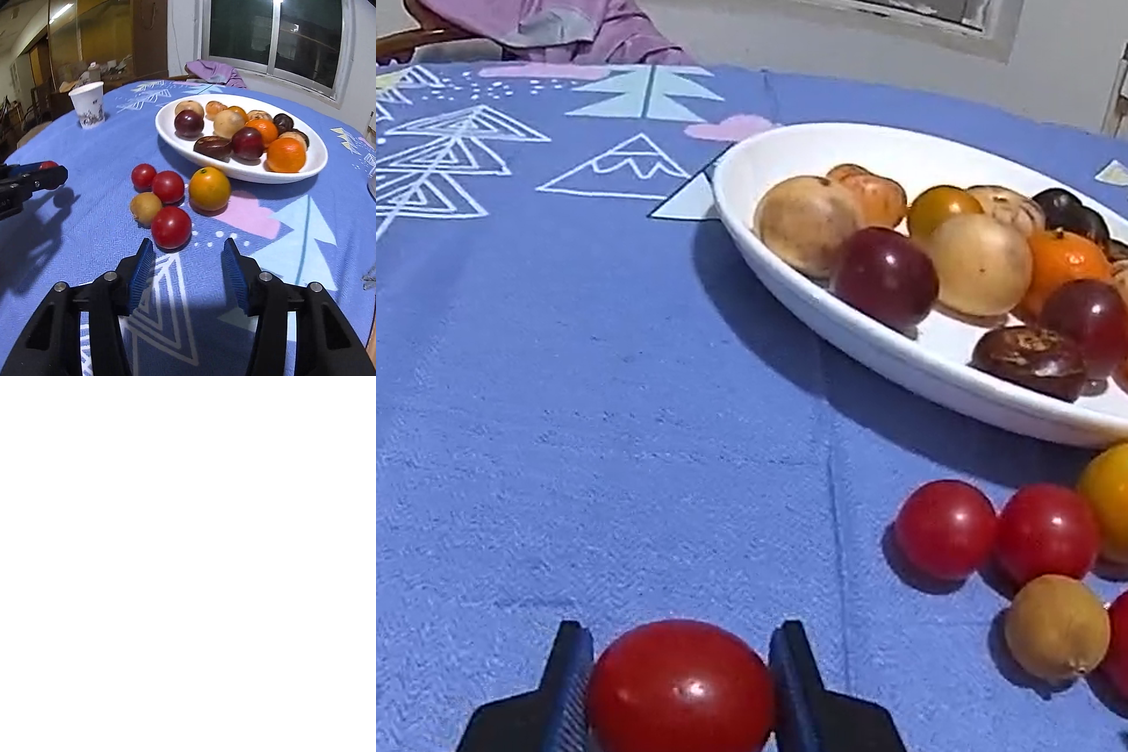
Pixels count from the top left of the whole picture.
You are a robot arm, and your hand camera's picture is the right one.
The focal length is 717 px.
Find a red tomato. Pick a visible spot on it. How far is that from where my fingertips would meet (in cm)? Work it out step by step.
Where the fingertips would meet: pixel (676, 655), depth ≈ 13.1 cm
Red tomato: pixel (681, 704), depth ≈ 9.9 cm
Forward = object depth - fingertip depth = 9.9 - 13.1 = -3.2 cm
Right of the fingertips ≈ 0.1 cm
Down from the fingertips ≈ -0.1 cm
Straight-line distance = sqrt(forward^2 + right^2 + down^2) = sqrt((-3.2)^2 + 0.1^2 + (-0.1)^2) = 3.2 cm
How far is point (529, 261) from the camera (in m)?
0.283
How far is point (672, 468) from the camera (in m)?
0.207
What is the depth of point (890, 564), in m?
0.189
